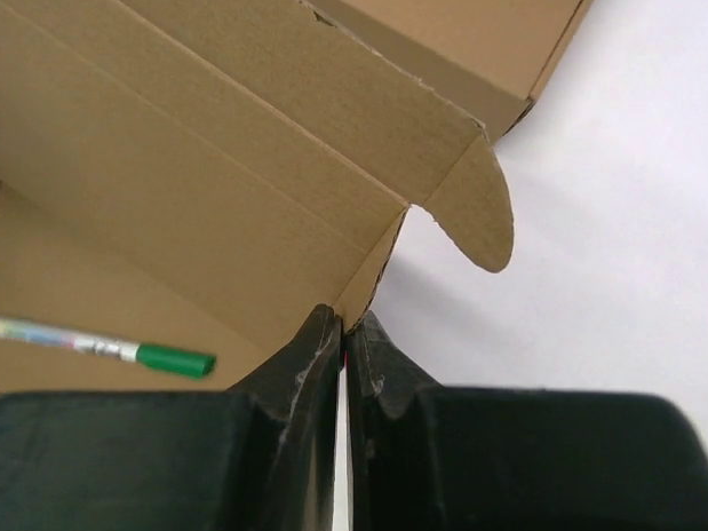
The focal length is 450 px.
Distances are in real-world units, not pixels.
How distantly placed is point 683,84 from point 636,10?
0.06 metres

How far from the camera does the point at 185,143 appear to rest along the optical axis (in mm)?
153

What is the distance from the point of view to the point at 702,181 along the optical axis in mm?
296

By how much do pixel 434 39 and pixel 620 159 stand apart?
0.511ft

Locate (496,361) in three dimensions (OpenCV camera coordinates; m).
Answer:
(0.091, 0.060, 0.286)

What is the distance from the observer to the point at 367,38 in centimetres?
25.0

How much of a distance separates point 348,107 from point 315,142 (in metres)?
0.02

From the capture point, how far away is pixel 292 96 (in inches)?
4.92

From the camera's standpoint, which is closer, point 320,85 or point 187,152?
point 320,85

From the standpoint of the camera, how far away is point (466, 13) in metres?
0.24

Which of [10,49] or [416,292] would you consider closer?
[10,49]

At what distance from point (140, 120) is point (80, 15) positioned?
0.112 ft

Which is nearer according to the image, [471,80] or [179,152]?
[179,152]

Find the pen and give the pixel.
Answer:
(103, 348)

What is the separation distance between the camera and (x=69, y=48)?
0.15 meters

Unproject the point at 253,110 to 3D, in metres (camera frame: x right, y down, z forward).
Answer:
(-0.030, -0.046, 0.132)

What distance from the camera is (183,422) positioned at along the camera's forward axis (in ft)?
0.10

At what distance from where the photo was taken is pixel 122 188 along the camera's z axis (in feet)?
0.61
